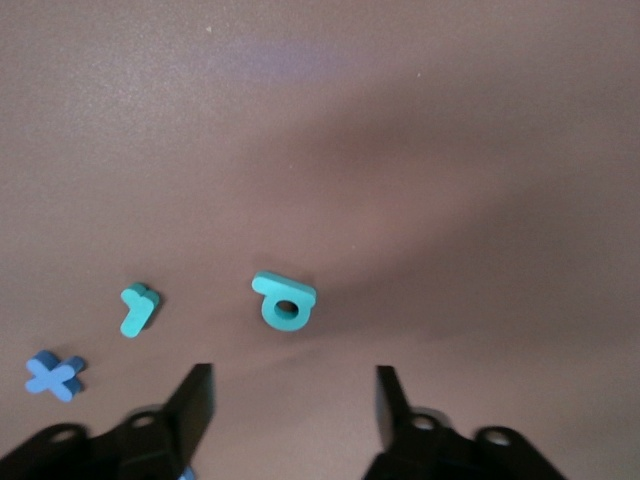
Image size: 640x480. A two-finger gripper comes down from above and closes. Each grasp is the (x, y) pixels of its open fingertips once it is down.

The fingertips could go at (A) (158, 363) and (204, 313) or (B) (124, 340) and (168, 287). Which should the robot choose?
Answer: B

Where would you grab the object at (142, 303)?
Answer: [[135, 343], [142, 270]]

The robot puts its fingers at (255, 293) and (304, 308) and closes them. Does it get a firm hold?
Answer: No

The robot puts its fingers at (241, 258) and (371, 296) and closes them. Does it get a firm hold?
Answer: No

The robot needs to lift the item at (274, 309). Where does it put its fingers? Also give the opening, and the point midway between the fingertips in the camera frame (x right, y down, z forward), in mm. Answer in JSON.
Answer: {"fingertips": [[266, 337], [294, 259]], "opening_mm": 46, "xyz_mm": [-21, 29, 192]}

